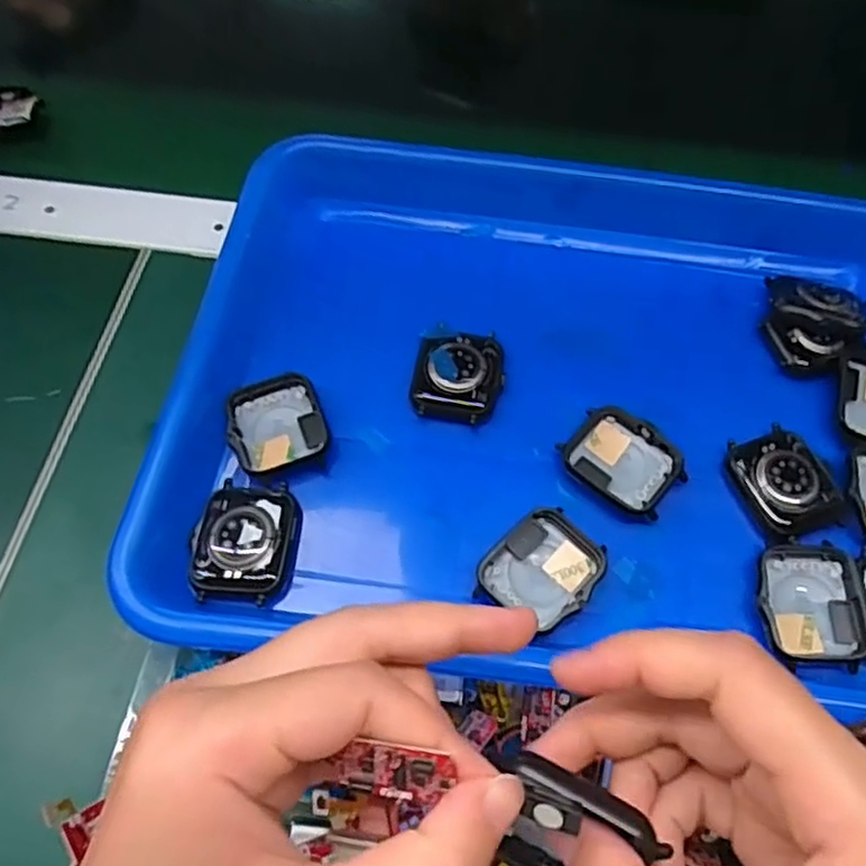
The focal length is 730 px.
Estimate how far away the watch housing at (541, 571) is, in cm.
27.3
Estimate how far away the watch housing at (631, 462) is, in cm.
29.6
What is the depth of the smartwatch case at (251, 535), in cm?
27.3
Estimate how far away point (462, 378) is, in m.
0.304
